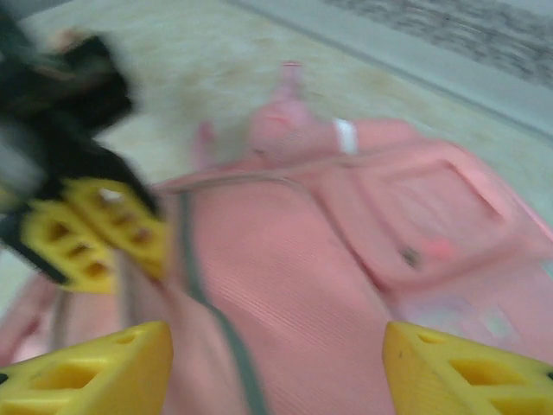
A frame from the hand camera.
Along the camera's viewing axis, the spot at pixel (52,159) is 12.5 centimeters out.
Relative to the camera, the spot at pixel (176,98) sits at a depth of 44.8 centimeters.
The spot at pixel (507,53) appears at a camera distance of 41.6 centimeters.
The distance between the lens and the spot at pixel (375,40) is 51.6 centimeters.
